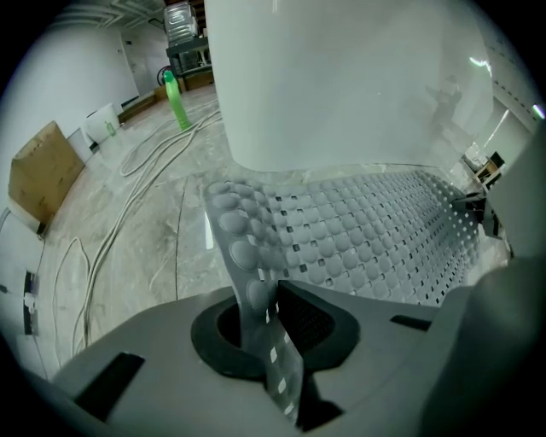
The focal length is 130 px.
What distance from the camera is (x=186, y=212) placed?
0.652 feet

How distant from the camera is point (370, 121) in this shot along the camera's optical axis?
180mm

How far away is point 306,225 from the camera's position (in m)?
0.181

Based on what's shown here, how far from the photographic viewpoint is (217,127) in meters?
0.367

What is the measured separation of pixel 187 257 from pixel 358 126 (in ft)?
1.215

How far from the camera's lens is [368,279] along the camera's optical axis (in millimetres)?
141

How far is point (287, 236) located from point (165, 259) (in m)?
0.189

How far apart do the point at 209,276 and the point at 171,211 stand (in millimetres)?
147

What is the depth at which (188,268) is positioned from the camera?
0.504 ft

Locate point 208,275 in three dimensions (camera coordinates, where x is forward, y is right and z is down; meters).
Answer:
(0.151, -0.087, 0.076)

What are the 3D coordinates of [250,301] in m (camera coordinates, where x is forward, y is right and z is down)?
(0.078, -0.016, 0.057)

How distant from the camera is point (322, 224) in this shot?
183mm

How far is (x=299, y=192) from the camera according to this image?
0.213 metres

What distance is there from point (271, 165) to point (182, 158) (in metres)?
0.252

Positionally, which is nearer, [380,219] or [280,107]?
[280,107]

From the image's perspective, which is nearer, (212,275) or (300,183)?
(212,275)

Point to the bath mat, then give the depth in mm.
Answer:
[358, 240], 170 mm

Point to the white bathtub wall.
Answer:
(341,93)

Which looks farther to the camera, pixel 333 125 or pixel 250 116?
pixel 333 125
